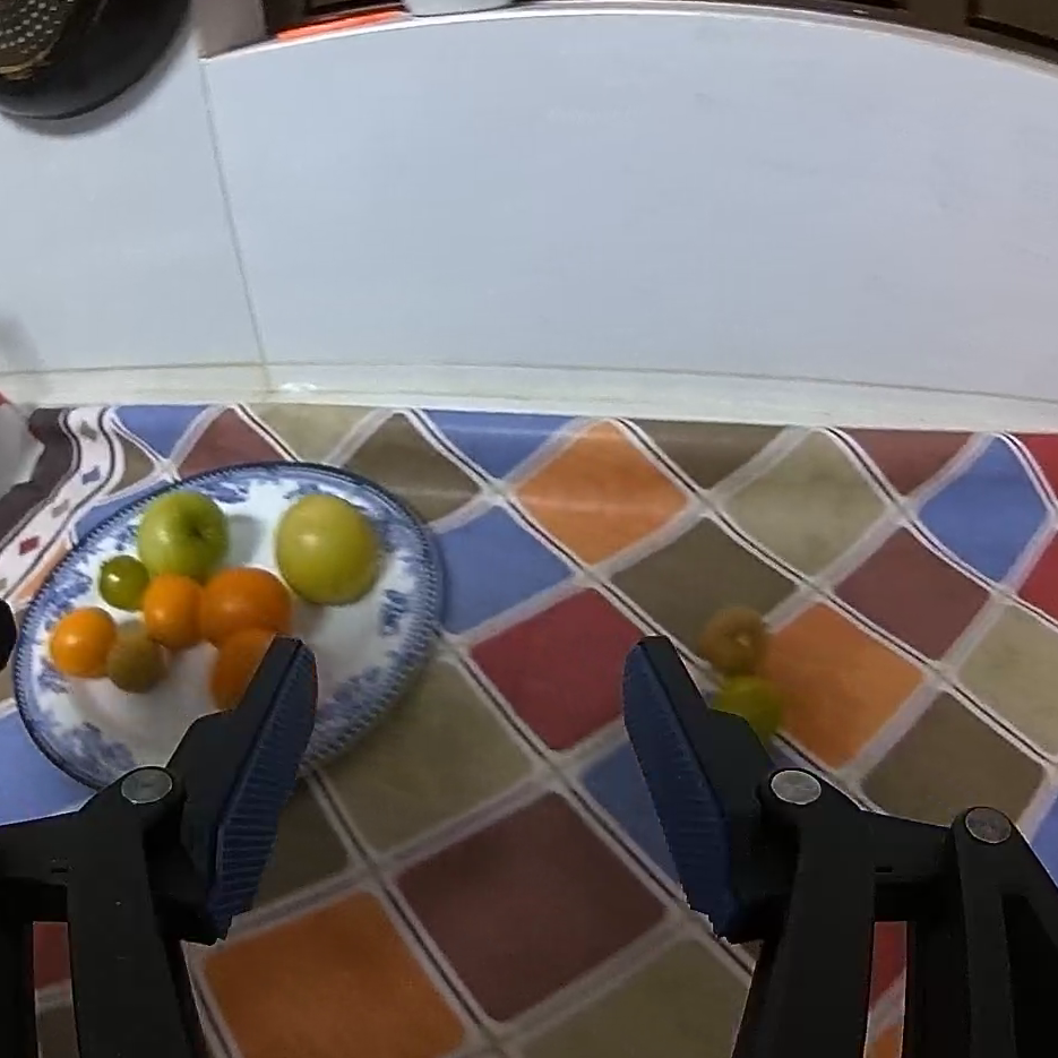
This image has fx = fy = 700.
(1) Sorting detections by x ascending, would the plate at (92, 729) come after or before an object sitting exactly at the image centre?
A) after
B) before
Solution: B
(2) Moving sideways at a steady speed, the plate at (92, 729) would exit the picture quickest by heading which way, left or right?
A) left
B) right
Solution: A
